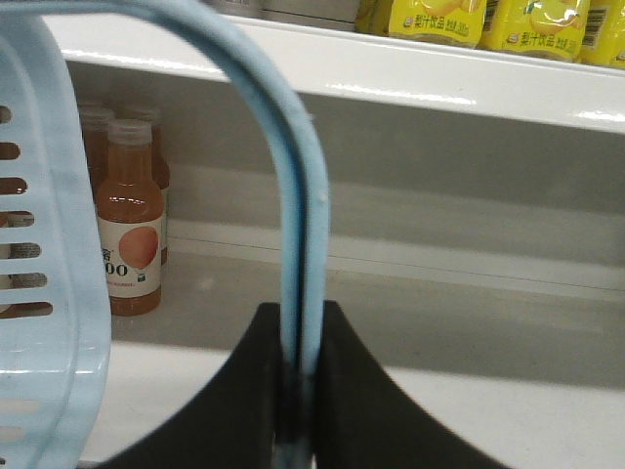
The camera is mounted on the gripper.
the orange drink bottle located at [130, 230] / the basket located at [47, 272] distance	22.4 cm
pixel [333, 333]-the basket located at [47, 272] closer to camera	pixel [333, 333]
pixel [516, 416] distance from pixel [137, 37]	41.8 cm
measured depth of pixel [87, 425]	22.0 cm
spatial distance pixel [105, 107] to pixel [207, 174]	13.2 cm
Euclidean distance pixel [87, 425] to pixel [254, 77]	20.3 cm
